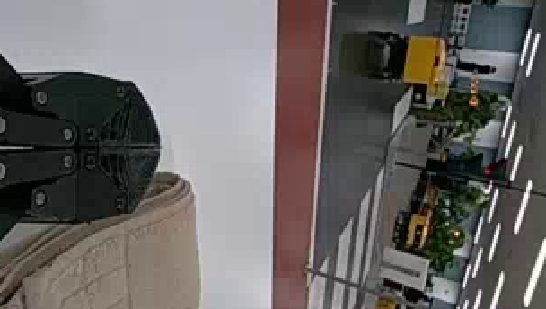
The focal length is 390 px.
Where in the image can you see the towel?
(123, 284)

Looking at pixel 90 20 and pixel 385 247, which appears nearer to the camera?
pixel 90 20

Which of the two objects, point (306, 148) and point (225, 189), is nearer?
point (225, 189)

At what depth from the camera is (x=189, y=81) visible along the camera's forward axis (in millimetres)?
369

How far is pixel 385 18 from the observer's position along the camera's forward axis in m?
4.69

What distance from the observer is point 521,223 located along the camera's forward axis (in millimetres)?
7567

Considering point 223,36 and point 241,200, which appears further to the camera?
point 241,200

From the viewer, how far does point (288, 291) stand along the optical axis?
342.0 cm

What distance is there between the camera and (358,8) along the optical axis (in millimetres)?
3628

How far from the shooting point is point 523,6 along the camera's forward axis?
38.660 ft

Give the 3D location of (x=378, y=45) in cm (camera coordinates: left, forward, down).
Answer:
(-126.5, 459.6, -130.7)

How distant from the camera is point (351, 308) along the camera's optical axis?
6.04m

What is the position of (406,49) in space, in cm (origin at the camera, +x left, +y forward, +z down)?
(-159.1, 452.2, -124.8)

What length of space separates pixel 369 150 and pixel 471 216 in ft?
26.41

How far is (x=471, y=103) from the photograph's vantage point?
27.318 ft

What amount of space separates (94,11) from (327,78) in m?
3.06

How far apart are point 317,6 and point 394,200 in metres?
6.02

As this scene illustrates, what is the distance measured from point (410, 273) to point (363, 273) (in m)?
1.29
